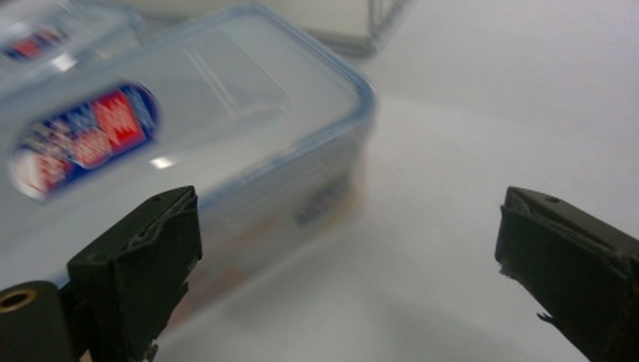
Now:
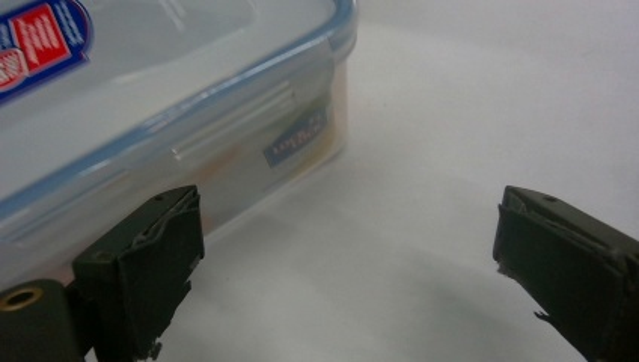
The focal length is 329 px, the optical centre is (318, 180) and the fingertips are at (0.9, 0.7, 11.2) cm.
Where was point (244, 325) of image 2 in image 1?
out of view
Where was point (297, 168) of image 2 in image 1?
[322, 227]
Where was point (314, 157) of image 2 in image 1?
[337, 218]
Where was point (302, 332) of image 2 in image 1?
out of view
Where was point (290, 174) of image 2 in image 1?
[316, 233]
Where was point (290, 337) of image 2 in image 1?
out of view
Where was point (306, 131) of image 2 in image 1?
[333, 198]
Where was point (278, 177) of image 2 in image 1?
[304, 235]
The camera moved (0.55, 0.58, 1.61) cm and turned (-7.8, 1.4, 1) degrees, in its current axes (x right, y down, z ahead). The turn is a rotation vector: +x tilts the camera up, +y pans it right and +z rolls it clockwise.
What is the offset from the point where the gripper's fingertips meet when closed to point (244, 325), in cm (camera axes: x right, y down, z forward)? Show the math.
In image 1: out of view, so can't triangulate
Estimated depth ~ 12.5 cm
Right of the camera = (x - centre x) * depth / focal length = (244 - 318) * 12.5 / 329 = -2.8 cm
Down from the camera = (y - centre y) * depth / focal length = (325 - 180) * 12.5 / 329 = 5.5 cm
From the fingertips = (right, down, depth) - fingertips = (-2.8, 5.5, 12.5) - (0.9, 0.7, 11.2) = (-3.7, 4.8, 1.3) cm
Would the fingertips close on that exact spot? no
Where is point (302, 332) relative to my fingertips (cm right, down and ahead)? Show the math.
In image 1: out of view, so can't triangulate
Estimated depth ~ 12.2 cm
Right of the camera = (x - centre x) * depth / focal length = (302 - 318) * 12.2 / 329 = -0.6 cm
Down from the camera = (y - centre y) * depth / focal length = (332 - 180) * 12.2 / 329 = 5.6 cm
From the fingertips = (right, down, depth) - fingertips = (-0.6, 5.6, 12.2) - (0.9, 0.7, 11.2) = (-1.5, 4.9, 1.0) cm
Would the fingertips close on that exact spot? no
